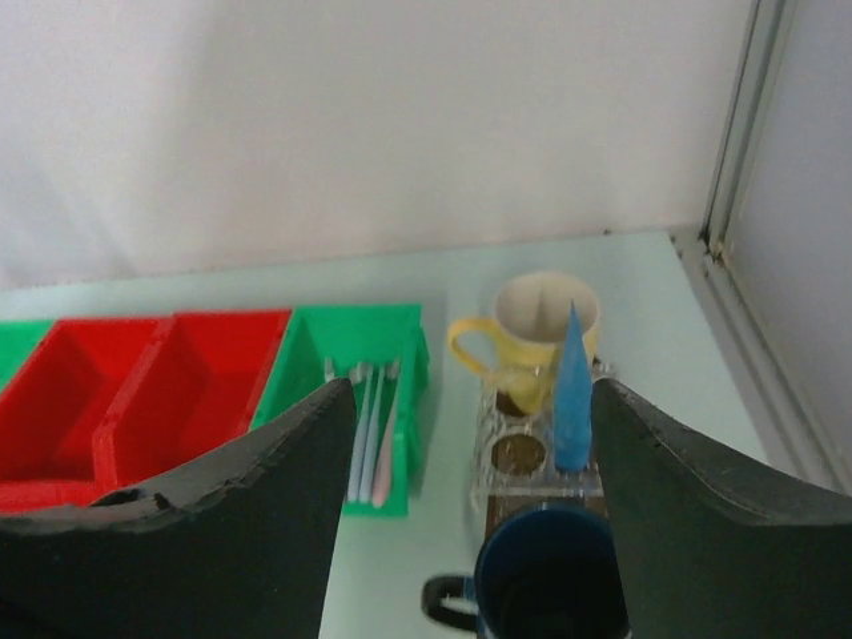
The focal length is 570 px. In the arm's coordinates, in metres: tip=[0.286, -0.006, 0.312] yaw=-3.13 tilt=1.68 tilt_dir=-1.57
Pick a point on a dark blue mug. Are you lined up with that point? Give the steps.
Dark blue mug: pixel (553, 581)
Going straight down, the gripper lands: below the picture
Offset right in the picture ≈ 0.019 m
Offset up in the picture ≈ 0.046 m
Picture right, in the arm's axes = (cos(yaw), sin(yaw)) = (cos(-3.13), sin(-3.13)) = (-1.000, -0.012)
Picture up, in the arm's axes = (-sin(yaw), cos(yaw)) = (0.012, -1.000)
Move = offset right × picture right + offset up × picture up = 0.019 × (-1.000, -0.012) + 0.046 × (0.012, -1.000) = (-0.018, -0.046) m
Target = tip + move = (0.286, -0.006) + (-0.018, -0.046) = (0.268, -0.052) m
Length of the move = √((-0.018)² + (-0.046)²) = 0.049 m
Lined up (within 0.02 m)? 0.049 ≥ 0.02, so no
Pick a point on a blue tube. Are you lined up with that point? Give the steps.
Blue tube: pixel (573, 386)
Going straight down, the gripper lands: below the picture
Offset right in the picture ≈ 0.042 m
Offset up in the picture ≈ 0.137 m
Picture right, in the arm's axes = (cos(yaw), sin(yaw)) = (cos(-3.13), sin(-3.13)) = (-1.000, -0.012)
Picture up, in the arm's axes = (-sin(yaw), cos(yaw)) = (0.012, -1.000)
Move = offset right × picture right + offset up × picture up = 0.042 × (-1.000, -0.012) + 0.137 × (0.012, -1.000) = (-0.040, -0.138) m
Target = tip + move = (0.286, -0.006) + (-0.040, -0.138) = (0.246, -0.144) m
Length of the move = √((-0.040)² + (-0.138)²) = 0.144 m
Lined up (within 0.02 m)? 0.144 ≥ 0.02, so no
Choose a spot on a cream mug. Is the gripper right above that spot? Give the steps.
Cream mug: pixel (546, 321)
Going straight down, the gripper lands: below the picture
Offset right in the picture ≈ 0.033 m
Offset up in the picture ≈ 0.245 m
Picture right, in the arm's axes = (cos(yaw), sin(yaw)) = (cos(-3.13), sin(-3.13)) = (-1.000, -0.012)
Picture up, in the arm's axes = (-sin(yaw), cos(yaw)) = (0.012, -1.000)
Move = offset right × picture right + offset up × picture up = 0.033 × (-1.000, -0.012) + 0.245 × (0.012, -1.000) = (-0.030, -0.245) m
Target = tip + move = (0.286, -0.006) + (-0.030, -0.245) = (0.256, -0.251) m
Length of the move = √((-0.030)² + (-0.245)²) = 0.247 m
Lined up (within 0.02 m)? 0.247 ≥ 0.02, so no
